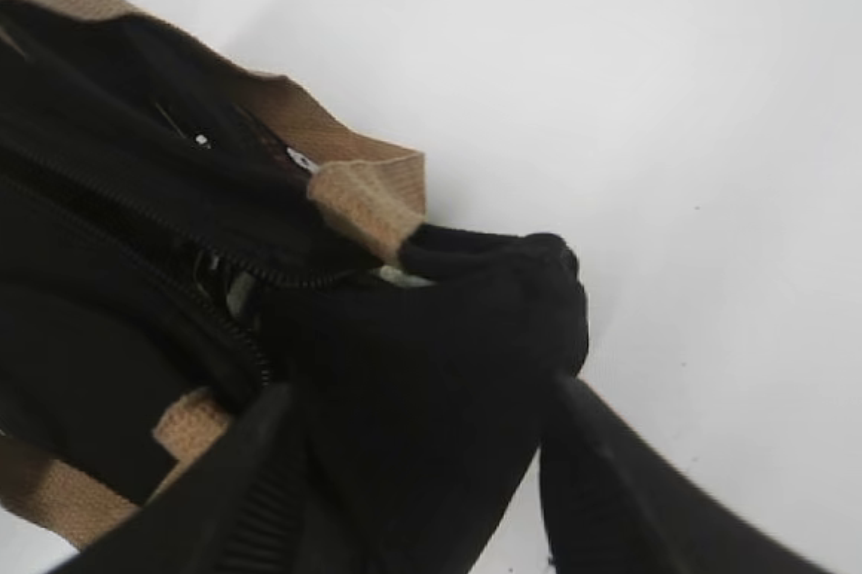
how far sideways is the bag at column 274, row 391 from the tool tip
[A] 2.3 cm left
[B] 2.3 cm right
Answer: [A]
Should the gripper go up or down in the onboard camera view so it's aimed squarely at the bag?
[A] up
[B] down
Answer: [A]
